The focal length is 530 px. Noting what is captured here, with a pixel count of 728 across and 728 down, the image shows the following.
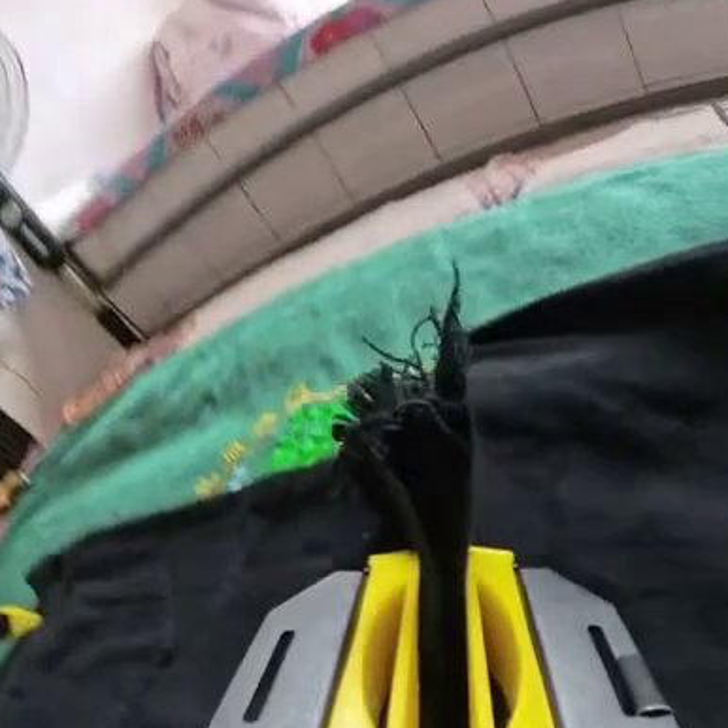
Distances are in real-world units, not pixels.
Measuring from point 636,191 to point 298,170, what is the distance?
121.7 centimetres

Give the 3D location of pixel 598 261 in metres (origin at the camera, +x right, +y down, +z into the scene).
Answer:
(0.200, -0.102, 0.460)

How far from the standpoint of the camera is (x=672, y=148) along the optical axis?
628mm

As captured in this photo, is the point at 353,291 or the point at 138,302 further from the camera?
the point at 138,302

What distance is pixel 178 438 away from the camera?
2.475 ft

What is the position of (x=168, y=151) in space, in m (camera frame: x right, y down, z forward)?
(-0.581, -0.662, 1.598)

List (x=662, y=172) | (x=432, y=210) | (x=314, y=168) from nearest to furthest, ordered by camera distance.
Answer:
(x=662, y=172) < (x=432, y=210) < (x=314, y=168)

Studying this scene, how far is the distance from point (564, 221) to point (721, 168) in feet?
0.57

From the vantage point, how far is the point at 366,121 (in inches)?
57.37

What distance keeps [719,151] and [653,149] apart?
0.15 metres

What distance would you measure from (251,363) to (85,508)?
377mm

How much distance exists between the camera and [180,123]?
1540mm

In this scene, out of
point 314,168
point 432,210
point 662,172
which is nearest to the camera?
point 662,172

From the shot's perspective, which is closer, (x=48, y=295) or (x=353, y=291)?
(x=353, y=291)

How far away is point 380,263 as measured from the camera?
718 millimetres

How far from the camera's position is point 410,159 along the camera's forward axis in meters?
1.50

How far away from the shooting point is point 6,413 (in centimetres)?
151.1

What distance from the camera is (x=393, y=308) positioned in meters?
0.61

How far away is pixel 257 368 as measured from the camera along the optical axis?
2.350 ft

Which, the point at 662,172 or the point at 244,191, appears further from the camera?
the point at 244,191

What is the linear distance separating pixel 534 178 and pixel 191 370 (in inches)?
23.16

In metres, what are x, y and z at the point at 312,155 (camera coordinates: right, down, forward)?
(-0.155, -0.594, 1.545)

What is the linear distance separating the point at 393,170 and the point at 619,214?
1.11 meters
